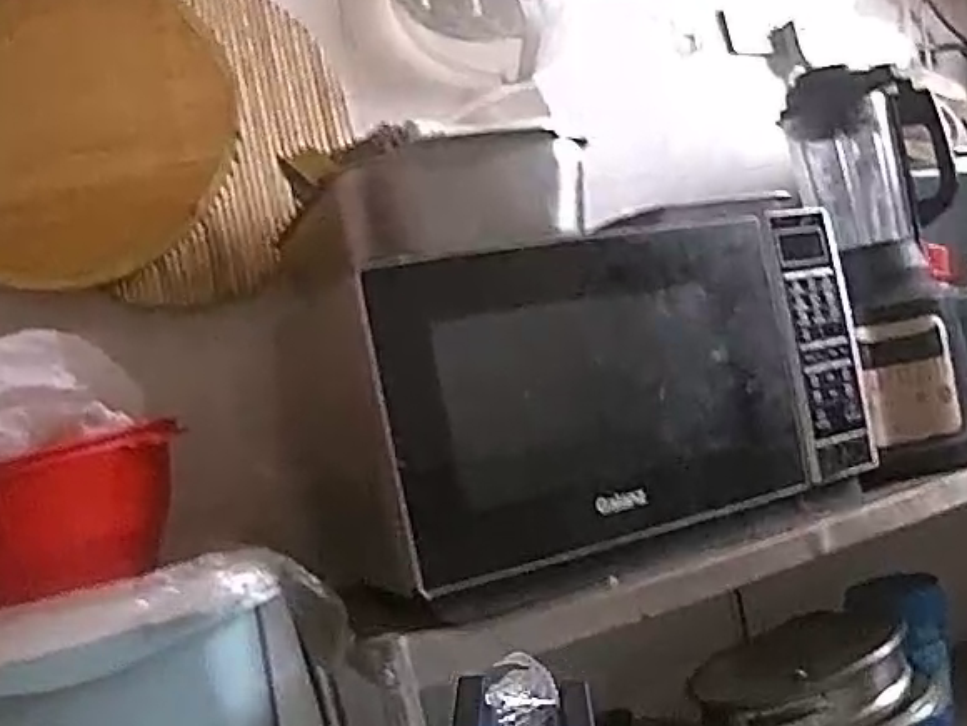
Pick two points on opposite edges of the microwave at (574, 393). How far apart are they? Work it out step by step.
Physical span ≈ 26.0 cm
Endpoints: (548, 239), (602, 553)
Span in the image = sqrt((602 - 548)^2 + (553 - 239)^2) = 319 px
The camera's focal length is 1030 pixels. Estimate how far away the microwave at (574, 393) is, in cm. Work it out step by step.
Depth = focal length * physical span / span in the image = 1030 * 26.0 / 319 = 83.9 cm
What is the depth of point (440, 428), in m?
0.781
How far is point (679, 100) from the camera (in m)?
1.308
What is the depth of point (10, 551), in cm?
70.3
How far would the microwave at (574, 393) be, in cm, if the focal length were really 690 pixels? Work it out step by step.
Depth = focal length * physical span / span in the image = 690 * 26.0 / 319 = 56.2 cm
